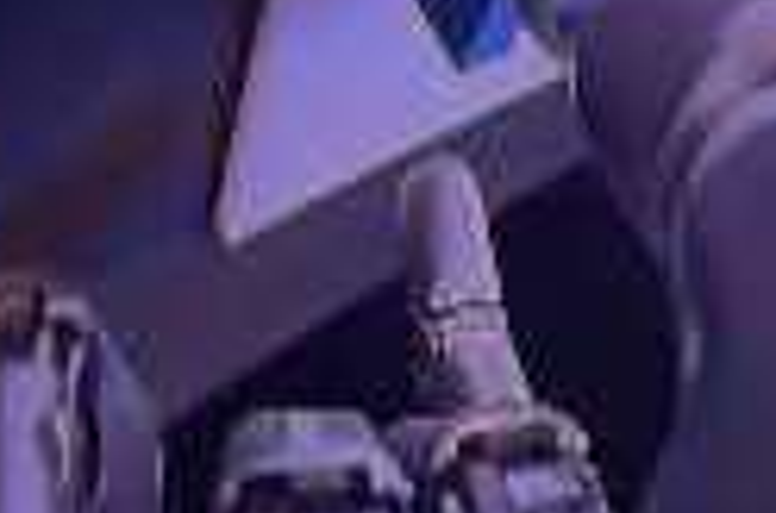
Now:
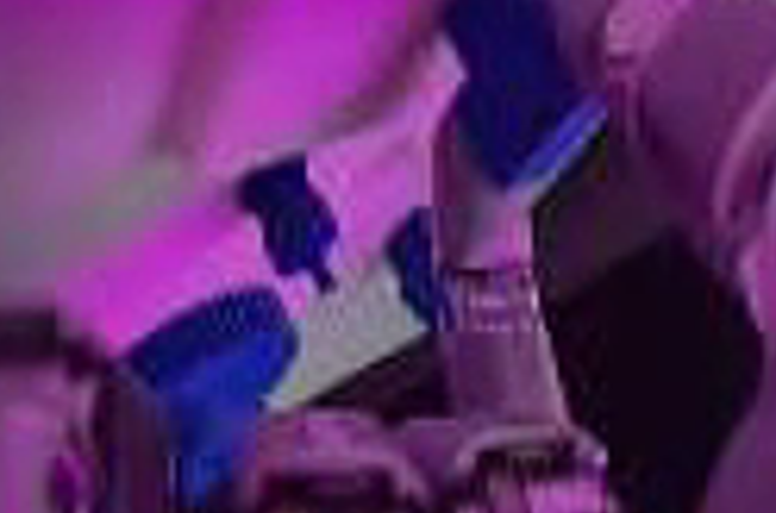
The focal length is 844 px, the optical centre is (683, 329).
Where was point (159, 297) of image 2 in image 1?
out of view
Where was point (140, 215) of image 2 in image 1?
out of view
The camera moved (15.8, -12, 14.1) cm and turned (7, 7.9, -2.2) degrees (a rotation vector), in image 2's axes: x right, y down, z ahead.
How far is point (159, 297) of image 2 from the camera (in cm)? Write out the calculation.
Same point in image 1: out of view, so can't triangulate
Estimated depth ~ 14.5 cm
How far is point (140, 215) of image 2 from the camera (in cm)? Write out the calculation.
Same point in image 1: out of view, so can't triangulate
Estimated depth ~ 11.9 cm
